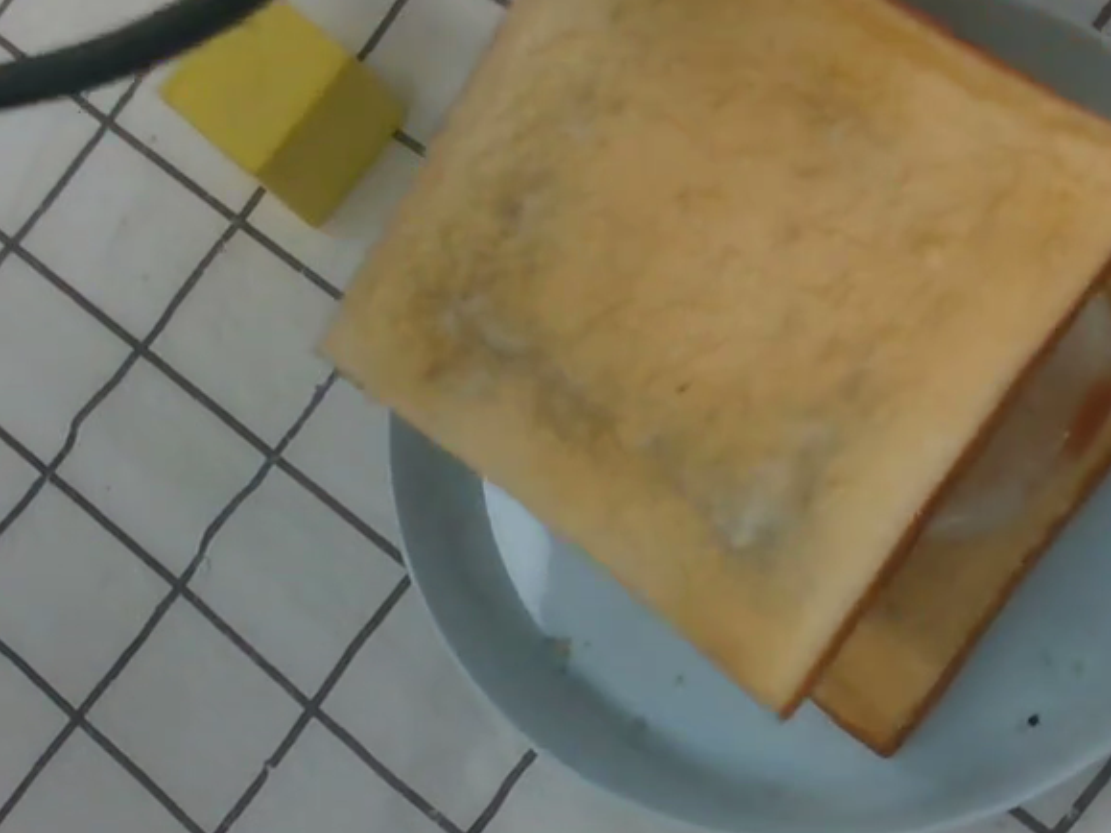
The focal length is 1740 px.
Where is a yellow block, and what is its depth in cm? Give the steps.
Position in the image: (269, 91)
Edge pixels: (235, 162), (336, 42)
Apparent span = √((336 − 235)² + (162 − 42)²) = 157 px
Actual span ≈ 3.5 cm
Distance = focal length × actual span ÷ apparent span = 1740 × 3.5 ÷ 157 = 38.8 cm
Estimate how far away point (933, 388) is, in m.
0.300
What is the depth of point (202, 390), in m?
0.424
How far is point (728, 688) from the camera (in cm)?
37.2
